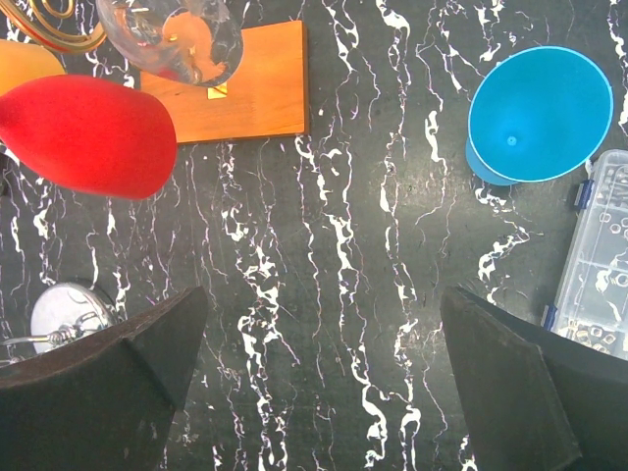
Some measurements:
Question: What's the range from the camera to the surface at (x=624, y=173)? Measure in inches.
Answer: 13.8 in or so.

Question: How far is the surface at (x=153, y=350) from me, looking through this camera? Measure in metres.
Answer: 0.105 m or so.

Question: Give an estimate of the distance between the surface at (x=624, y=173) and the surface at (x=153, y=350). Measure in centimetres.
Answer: The distance is about 40.0 cm.

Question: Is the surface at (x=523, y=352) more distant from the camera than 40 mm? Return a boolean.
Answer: True

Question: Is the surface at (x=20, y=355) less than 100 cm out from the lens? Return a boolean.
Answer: True

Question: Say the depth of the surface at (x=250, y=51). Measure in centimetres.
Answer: Approximately 47.8 cm.

